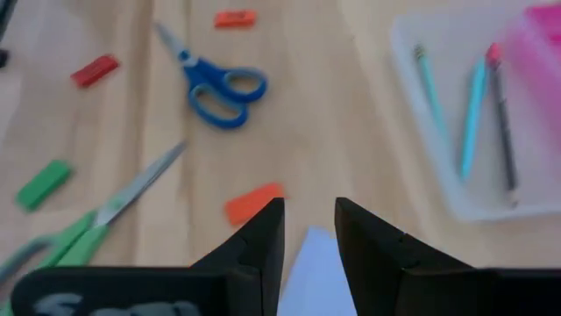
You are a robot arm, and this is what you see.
measured fingertip distance to the blue pencil at [478, 82]	27.0 cm
